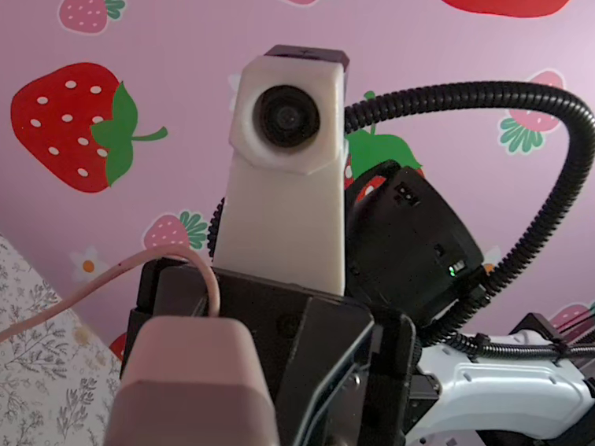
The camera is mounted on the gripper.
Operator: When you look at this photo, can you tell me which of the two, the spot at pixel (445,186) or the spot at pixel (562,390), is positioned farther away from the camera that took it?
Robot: spot at pixel (445,186)
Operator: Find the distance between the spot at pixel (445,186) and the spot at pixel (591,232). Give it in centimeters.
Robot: 17.8
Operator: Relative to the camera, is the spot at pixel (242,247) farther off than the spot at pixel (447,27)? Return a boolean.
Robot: false
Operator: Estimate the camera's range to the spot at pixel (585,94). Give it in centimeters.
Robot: 67.9
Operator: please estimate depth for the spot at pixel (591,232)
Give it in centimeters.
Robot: 72.6
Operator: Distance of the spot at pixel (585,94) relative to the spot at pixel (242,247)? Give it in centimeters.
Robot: 62.6
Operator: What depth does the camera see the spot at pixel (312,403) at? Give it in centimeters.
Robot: 14.9
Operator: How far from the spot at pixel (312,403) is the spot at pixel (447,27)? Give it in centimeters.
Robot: 59.1
